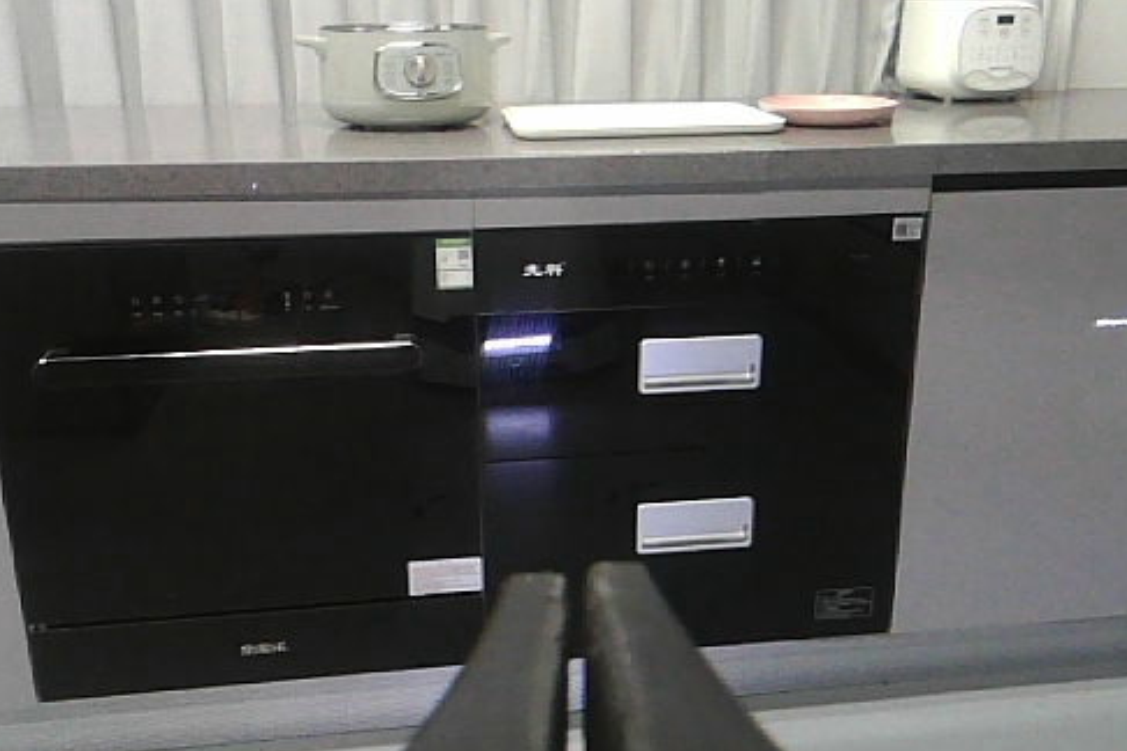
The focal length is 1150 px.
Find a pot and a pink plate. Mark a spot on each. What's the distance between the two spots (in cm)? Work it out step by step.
Pot: pixel (390, 75), depth ≈ 153.7 cm
Pink plate: pixel (817, 110), depth ≈ 161.8 cm
Offset across the image ≈ 58.8 cm
Depth offset = 161.8 - 153.7 = 8.1 cm
Distance = √(offset across the image² + depth offset²) = √(58.8² + 8.1²) = 59.4 cm
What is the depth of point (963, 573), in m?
1.680
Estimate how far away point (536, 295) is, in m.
1.453
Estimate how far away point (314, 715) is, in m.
1.607
